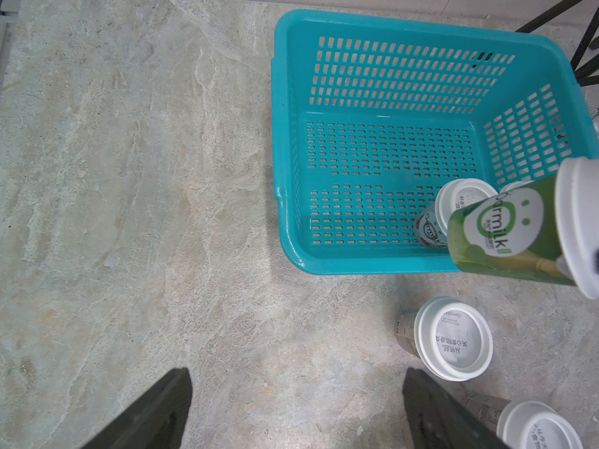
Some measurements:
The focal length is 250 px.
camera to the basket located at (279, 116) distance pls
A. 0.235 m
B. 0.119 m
A
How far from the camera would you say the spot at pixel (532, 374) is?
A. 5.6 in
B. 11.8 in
B
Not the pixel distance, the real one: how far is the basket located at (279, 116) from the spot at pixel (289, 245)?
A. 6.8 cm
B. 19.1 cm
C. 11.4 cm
C
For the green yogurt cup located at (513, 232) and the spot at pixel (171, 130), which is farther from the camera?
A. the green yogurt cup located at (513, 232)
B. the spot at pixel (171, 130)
B
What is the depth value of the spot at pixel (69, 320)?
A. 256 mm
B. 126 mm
A
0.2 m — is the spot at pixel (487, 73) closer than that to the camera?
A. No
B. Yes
A
